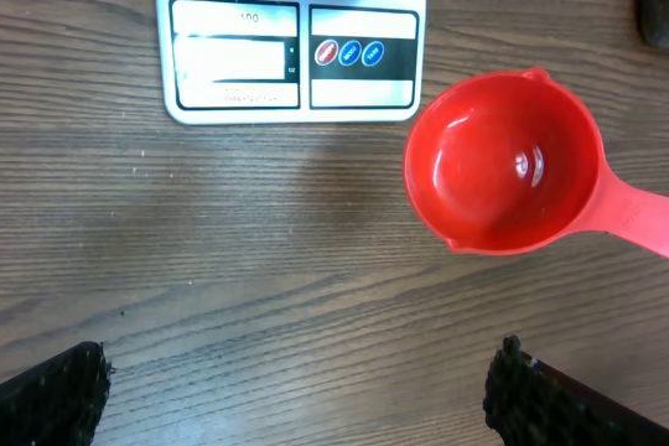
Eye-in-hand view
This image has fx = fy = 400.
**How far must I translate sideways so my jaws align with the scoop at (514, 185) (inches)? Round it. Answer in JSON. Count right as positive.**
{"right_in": 3}

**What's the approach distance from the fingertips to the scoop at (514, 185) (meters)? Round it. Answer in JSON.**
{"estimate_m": 0.08}

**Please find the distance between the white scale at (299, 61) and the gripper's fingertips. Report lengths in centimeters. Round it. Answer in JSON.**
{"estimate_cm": 18}

